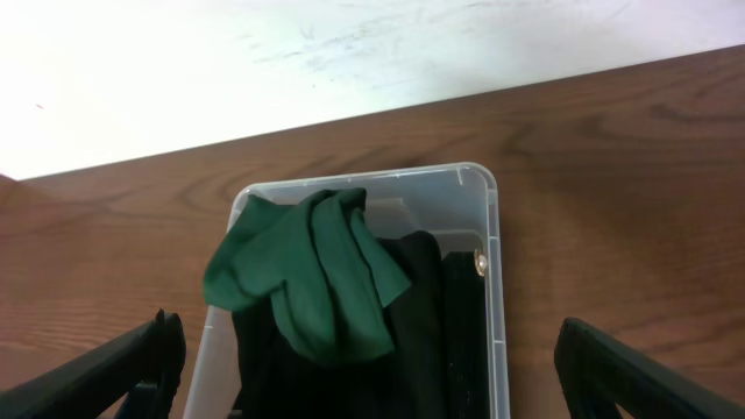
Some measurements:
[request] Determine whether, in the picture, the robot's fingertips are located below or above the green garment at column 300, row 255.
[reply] Below
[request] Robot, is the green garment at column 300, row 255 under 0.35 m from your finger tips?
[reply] Yep
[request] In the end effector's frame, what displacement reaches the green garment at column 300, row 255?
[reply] Left 0.059 m; down 0.099 m; forward 0.203 m
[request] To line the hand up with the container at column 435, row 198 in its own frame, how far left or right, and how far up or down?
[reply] Right 0.069 m; down 0.088 m
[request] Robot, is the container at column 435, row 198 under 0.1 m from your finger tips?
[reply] Nope
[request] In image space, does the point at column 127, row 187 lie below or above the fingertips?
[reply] Above
